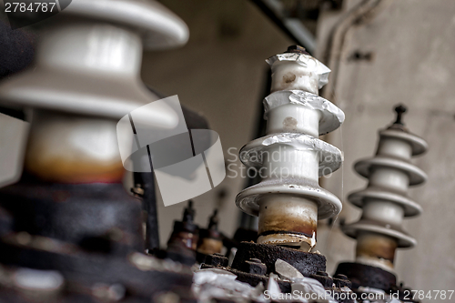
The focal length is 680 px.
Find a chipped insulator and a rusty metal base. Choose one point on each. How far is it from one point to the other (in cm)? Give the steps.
Chipped insulator: pixel (292, 154), depth ~ 116.8 cm
Rusty metal base: pixel (281, 253), depth ~ 110.9 cm
Offset in the image plane ~ 16.3 cm
Depth offset = 116.8 - 110.9 = 5.9 cm
Distance = sqrt(offset in the image plane**2 + depth offset**2) = sqrt(16.3**2 + 5.9**2) = 17.3 cm
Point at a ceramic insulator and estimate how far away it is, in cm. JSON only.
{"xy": [386, 196], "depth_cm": 157.0}
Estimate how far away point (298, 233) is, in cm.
113.8
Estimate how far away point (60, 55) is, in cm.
87.2
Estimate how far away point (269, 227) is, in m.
1.162
